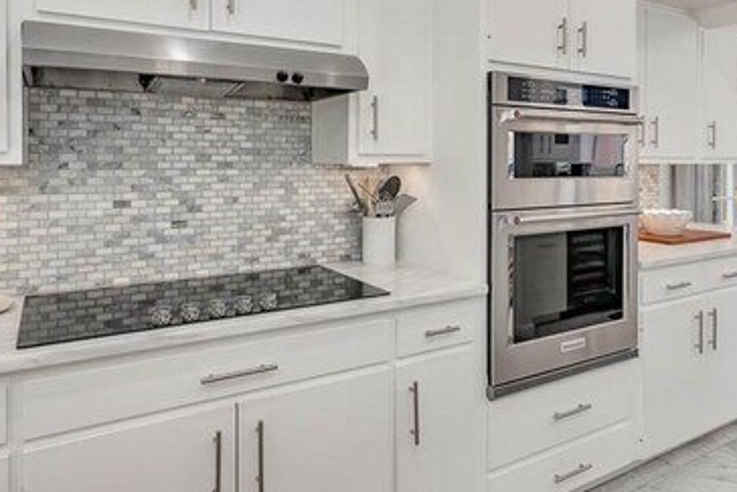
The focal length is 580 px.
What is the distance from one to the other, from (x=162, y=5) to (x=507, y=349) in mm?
1634

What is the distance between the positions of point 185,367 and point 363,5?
1401mm

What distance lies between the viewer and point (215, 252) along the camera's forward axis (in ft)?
7.65

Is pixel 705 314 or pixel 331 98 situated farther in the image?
pixel 705 314

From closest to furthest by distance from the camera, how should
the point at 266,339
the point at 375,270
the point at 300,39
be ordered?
the point at 266,339 → the point at 300,39 → the point at 375,270

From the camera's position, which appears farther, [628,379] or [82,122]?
[628,379]

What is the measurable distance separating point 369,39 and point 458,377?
50.5 inches

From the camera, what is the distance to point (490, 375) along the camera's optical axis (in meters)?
2.12

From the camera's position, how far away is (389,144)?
2248mm

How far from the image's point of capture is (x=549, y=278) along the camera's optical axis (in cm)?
225

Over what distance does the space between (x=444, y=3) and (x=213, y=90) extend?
94cm

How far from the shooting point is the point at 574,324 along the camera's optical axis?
2.30 m

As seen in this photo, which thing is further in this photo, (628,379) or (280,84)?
(628,379)

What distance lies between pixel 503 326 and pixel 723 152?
2.31 metres

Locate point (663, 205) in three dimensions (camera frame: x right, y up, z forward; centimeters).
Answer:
(187, 26, 353)

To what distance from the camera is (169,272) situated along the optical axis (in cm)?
225

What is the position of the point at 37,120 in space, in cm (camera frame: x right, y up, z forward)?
(-108, 42, 202)

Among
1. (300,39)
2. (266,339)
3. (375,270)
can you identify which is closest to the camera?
(266,339)

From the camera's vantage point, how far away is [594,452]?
2411 mm

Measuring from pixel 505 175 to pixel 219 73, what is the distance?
3.36 feet

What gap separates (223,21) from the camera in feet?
6.28

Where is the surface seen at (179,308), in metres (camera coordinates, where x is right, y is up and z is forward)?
(-0.54, -0.17, 1.78)

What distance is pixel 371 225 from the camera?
2484 millimetres
